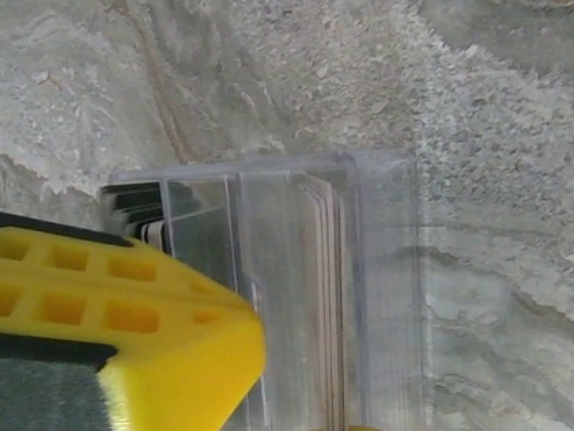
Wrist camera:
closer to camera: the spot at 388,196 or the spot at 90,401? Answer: Depth-wise, of the spot at 388,196 and the spot at 90,401, the nearer is the spot at 90,401.
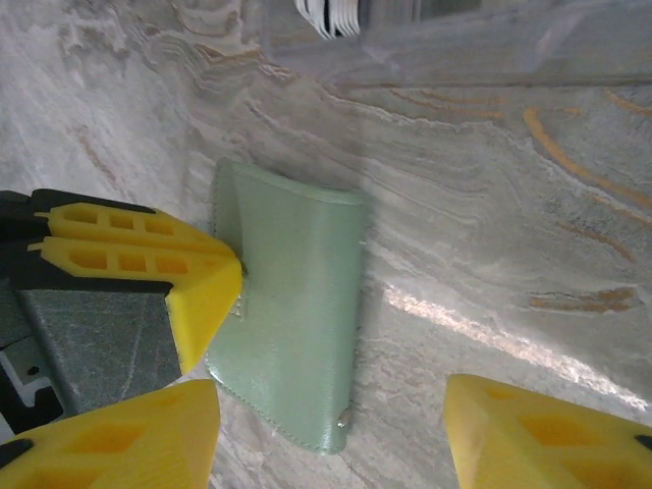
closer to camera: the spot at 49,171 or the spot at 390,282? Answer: Depth-wise, of the spot at 49,171 and the spot at 390,282, the nearer is the spot at 390,282.
